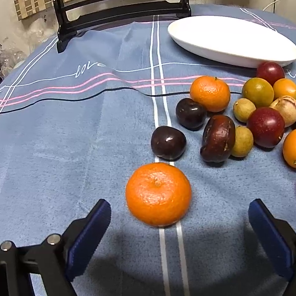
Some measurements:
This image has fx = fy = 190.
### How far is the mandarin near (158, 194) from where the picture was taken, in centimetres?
11.4 centimetres

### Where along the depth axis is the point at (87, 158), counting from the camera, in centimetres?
18.0 centimetres

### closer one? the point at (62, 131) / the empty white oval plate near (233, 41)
the point at (62, 131)

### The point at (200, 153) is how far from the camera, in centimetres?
15.2 centimetres

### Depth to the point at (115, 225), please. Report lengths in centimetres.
13.8 centimetres

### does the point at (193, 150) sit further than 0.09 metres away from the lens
yep

